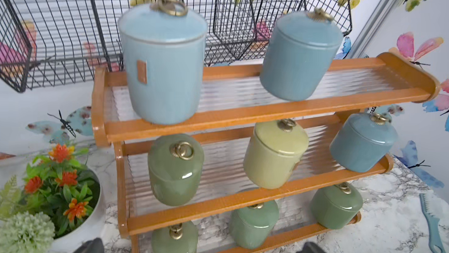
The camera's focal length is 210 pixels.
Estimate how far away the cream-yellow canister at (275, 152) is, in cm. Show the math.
Actual size ≈ 7.1 cm
Opposite edges: (251, 137), (295, 165)
Size in pixels = √((295 - 251)² + (165 - 137)²) = 52 px
Depth = focal length × actual size / size in pixels = 210 × 7.1 / 52 = 28.7 cm
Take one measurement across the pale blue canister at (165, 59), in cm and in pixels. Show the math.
Actual size ≈ 7.2 cm
Opposite edges: (124, 66), (204, 53)
Size in pixels = √((204 - 124)² + (66 - 53)²) = 81 px
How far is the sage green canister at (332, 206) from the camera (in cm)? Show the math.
Actual size ≈ 9.8 cm
Opposite edges: (318, 222), (352, 185)
Size in pixels = √((352 - 318)² + (222 - 185)²) = 50 px
Depth = focal length × actual size / size in pixels = 210 × 9.8 / 50 = 41.2 cm
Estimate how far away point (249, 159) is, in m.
0.33
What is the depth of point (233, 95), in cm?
27.6
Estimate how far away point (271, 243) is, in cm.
41.5
